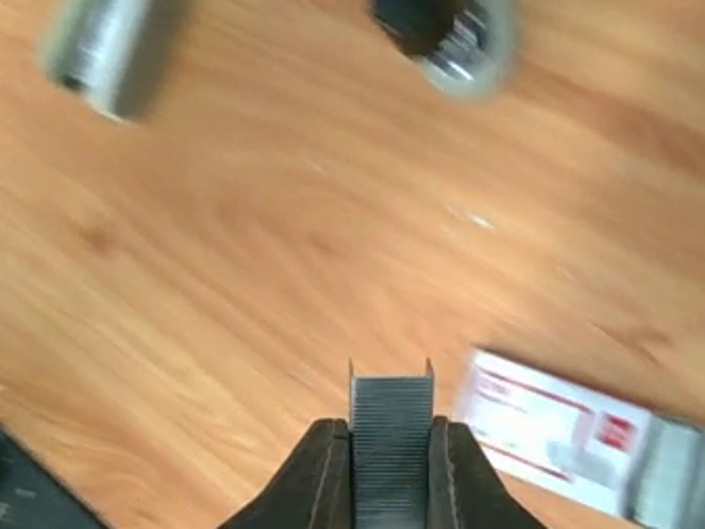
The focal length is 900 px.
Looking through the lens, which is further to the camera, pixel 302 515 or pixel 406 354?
pixel 406 354

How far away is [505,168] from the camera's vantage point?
337 millimetres

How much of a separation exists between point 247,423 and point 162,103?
0.155 metres

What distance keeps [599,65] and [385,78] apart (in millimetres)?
87

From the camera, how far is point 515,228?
33.3 cm

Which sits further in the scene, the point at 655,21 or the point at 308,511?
the point at 655,21

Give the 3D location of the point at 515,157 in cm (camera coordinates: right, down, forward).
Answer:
(6.1, -3.9, 33.6)

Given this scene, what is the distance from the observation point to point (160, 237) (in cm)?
42.3

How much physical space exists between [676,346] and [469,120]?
11.5 cm

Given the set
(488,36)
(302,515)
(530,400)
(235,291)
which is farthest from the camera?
(235,291)

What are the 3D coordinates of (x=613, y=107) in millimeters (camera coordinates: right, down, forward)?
(93, -55, 318)

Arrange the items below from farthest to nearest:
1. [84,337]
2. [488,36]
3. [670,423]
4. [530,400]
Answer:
[84,337] → [488,36] → [530,400] → [670,423]

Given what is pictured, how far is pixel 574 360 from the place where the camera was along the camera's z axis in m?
0.318

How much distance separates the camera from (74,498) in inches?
17.41

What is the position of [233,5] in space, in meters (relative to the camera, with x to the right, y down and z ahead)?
(-0.052, -0.114, 0.410)

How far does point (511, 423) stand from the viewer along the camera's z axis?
31.5 centimetres

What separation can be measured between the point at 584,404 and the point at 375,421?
186 mm

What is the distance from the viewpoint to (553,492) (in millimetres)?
317

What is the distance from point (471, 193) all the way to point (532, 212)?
26mm

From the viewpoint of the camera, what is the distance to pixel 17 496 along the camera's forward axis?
45.7 cm

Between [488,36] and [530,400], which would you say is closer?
[530,400]

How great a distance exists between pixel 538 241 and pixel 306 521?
246mm

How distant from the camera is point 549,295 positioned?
324 mm
